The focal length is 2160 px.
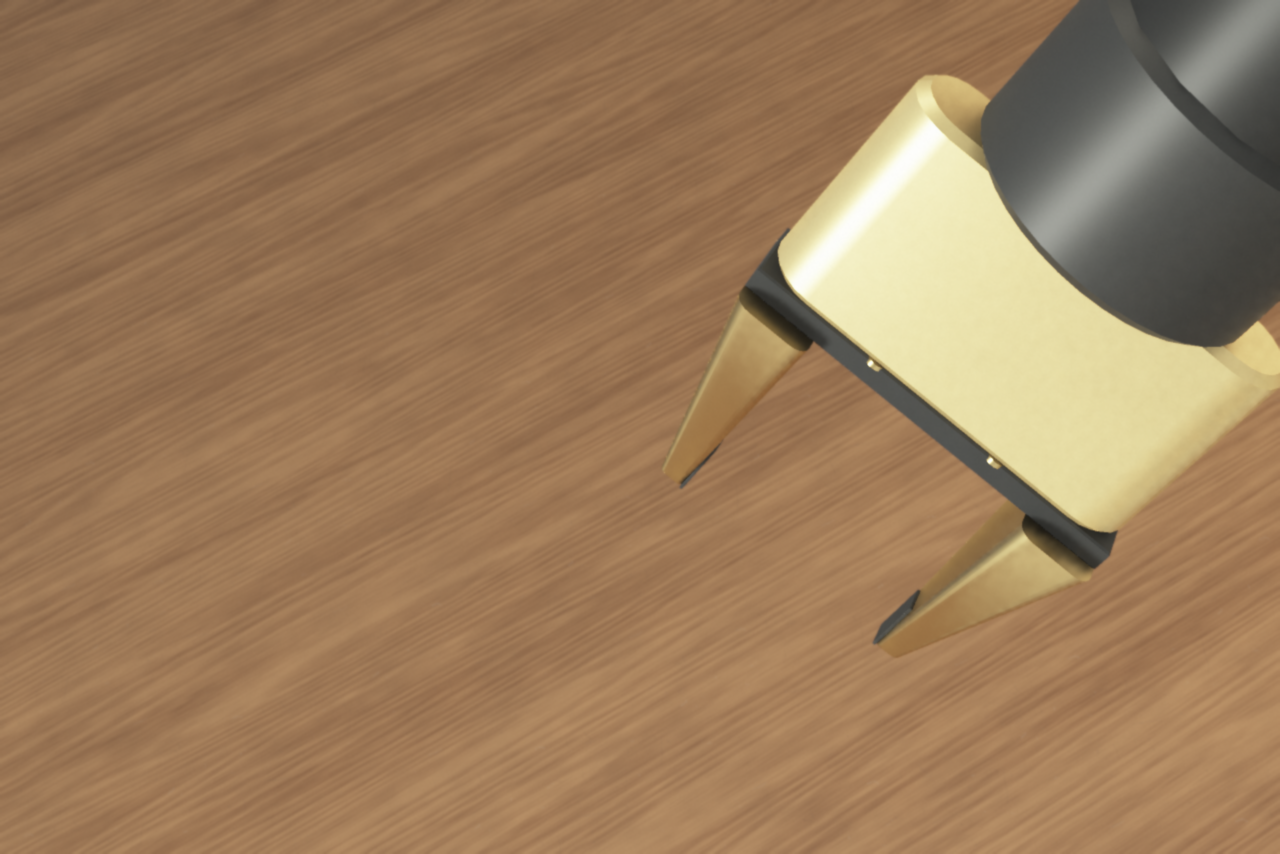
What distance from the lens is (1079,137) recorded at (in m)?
0.411

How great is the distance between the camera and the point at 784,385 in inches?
72.93

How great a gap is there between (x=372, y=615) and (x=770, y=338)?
1.321 m

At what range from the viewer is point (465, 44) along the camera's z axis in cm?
230.8

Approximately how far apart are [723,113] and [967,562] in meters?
1.678

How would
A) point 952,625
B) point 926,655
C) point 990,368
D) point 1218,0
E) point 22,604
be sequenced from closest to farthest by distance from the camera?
point 1218,0 < point 990,368 < point 952,625 < point 926,655 < point 22,604

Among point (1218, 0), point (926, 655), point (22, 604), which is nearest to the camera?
point (1218, 0)

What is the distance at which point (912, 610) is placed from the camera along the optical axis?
50.9 centimetres

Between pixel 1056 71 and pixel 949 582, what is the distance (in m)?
0.130

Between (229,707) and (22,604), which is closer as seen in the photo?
(229,707)

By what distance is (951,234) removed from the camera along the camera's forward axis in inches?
17.68

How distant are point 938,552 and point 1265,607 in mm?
250

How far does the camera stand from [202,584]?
1818 millimetres

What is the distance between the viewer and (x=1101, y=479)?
46.5 centimetres

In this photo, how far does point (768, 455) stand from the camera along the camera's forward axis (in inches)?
70.78

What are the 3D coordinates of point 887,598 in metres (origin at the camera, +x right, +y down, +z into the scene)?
(0.191, 0.132, 1.667)

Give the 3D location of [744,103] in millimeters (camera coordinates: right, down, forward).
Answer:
(104, -320, 2142)

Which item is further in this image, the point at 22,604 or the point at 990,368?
the point at 22,604

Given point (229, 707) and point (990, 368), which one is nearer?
point (990, 368)

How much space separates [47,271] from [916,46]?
897 millimetres

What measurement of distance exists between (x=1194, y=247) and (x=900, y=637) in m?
0.140

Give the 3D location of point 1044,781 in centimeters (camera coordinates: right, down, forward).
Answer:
(28.5, 25.0, 152.4)

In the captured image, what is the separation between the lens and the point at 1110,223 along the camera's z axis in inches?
16.18
